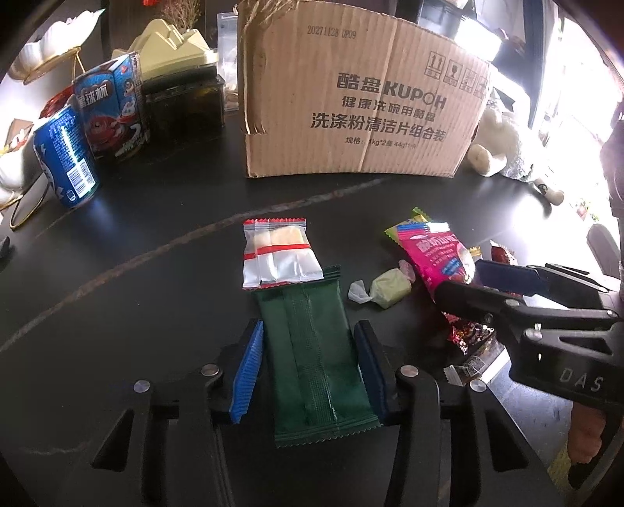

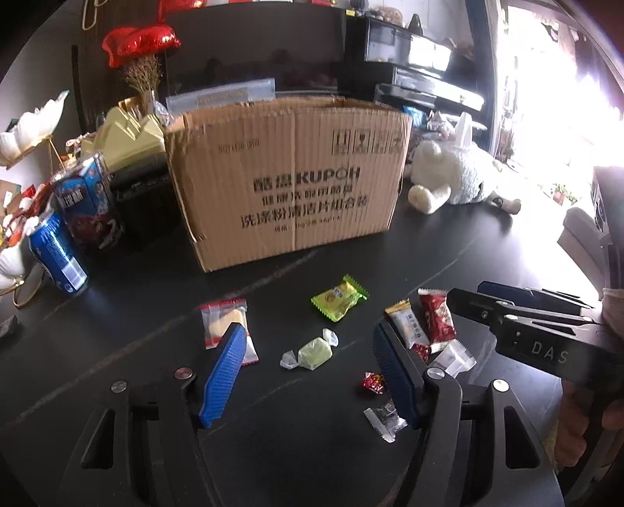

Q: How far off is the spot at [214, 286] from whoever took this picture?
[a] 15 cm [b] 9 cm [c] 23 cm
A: c
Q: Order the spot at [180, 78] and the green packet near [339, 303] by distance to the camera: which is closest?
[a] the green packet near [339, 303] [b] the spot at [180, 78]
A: a
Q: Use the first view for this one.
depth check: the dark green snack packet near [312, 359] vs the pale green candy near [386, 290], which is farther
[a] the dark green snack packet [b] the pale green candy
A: b
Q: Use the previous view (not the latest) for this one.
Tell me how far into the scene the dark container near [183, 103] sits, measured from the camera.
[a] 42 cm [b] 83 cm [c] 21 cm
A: c
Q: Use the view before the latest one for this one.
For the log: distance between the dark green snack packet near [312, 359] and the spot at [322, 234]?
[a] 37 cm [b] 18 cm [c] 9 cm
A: c
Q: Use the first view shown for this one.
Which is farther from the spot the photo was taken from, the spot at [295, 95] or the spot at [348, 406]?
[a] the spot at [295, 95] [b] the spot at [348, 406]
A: a
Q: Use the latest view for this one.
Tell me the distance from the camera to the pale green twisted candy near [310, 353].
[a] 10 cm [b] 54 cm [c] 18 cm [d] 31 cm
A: c
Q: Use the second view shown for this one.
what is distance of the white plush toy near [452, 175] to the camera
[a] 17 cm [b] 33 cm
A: b
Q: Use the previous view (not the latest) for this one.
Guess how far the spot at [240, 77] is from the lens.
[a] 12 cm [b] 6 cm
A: a
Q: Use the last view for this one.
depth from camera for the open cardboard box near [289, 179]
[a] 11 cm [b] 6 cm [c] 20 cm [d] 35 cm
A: c
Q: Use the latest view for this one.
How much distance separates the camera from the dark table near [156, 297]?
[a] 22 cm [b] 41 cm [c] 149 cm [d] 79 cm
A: a
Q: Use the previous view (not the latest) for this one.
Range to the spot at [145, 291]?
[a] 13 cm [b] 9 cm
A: a
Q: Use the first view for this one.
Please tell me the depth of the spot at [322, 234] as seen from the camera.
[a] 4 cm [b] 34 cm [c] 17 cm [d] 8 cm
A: c
